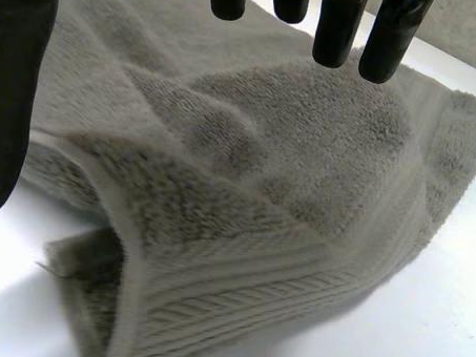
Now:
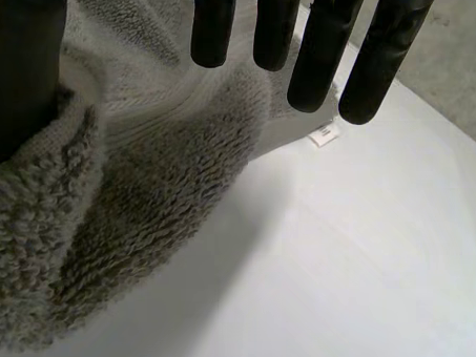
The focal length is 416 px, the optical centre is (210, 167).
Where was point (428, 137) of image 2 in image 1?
out of view
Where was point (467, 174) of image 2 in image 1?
out of view
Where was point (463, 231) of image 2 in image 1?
out of view
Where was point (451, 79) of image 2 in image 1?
out of view
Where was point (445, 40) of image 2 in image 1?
out of view
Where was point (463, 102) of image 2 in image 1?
out of view
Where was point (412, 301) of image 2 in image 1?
out of view
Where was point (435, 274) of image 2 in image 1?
out of view
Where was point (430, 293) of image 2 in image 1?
out of view
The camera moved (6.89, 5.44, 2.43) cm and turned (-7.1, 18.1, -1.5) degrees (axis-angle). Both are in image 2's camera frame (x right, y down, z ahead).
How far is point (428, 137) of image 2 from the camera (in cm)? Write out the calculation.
Match in image 1: out of view, so can't triangulate
Depth by eye ≈ 52.1 cm
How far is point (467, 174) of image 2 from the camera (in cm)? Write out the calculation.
Match in image 1: out of view, so can't triangulate
Depth by eye ≈ 49.7 cm
